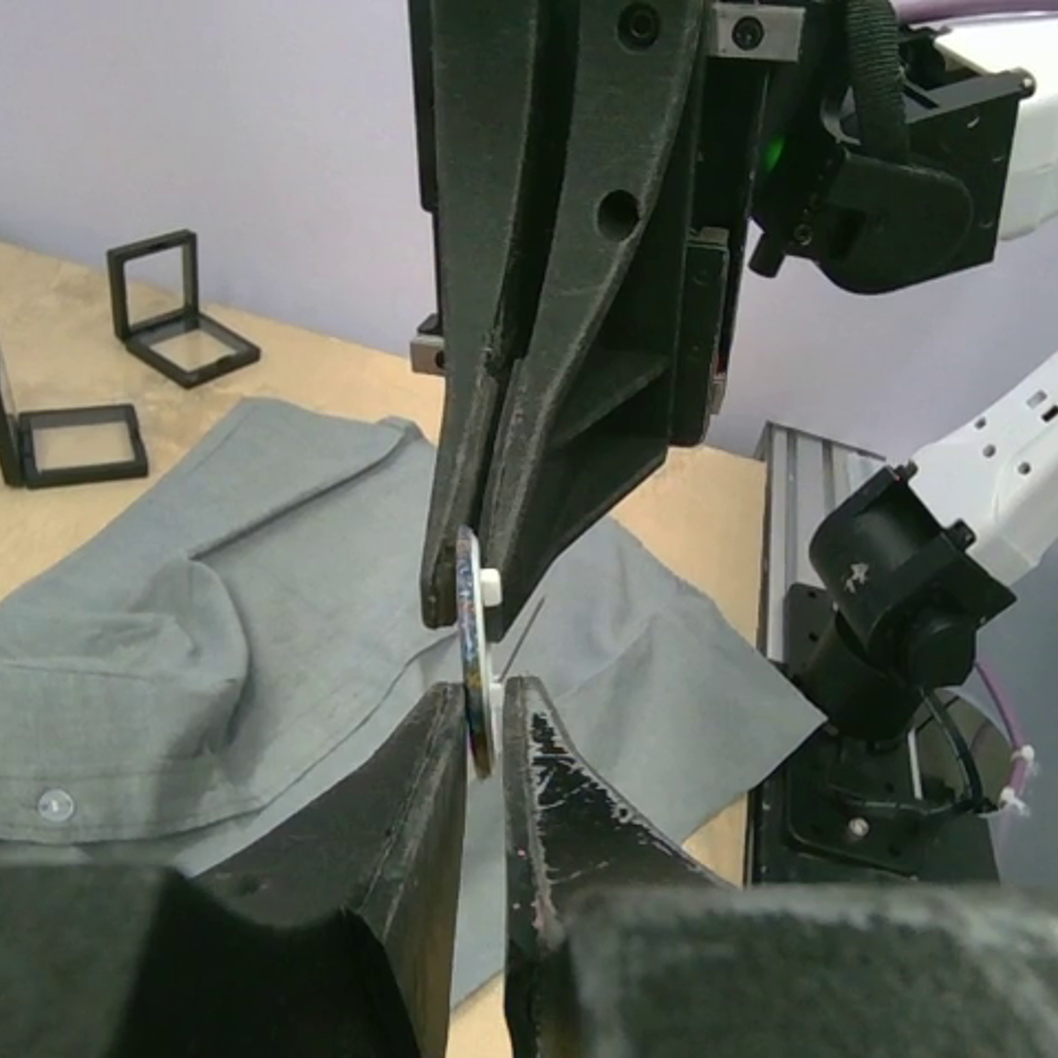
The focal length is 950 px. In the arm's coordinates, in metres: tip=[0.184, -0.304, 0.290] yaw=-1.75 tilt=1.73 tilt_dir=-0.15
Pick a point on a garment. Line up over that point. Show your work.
Garment: at (184, 682)
Where the gripper would land: below the picture
Gap right in the picture ≈ -0.106 m
Gap up in the picture ≈ 0.173 m
Picture right, in the arm's axes = (cos(yaw), sin(yaw)) = (cos(-1.75), sin(-1.75)) = (-0.178, -0.984)
Picture up, in the arm's axes = (-sin(yaw), cos(yaw)) = (0.984, -0.178)
Move = gap right × picture right + gap up × picture up = -0.106 × (-0.178, -0.984) + 0.173 × (0.984, -0.178) = (0.189, 0.074) m
New position = tip + move = (0.184, -0.304) + (0.189, 0.074) = (0.373, -0.230) m
Length of the move = √(0.189² + 0.074²) = 0.203 m
Lined up before the move (within 0.02 m)? 0.203 ≥ 0.02, so no
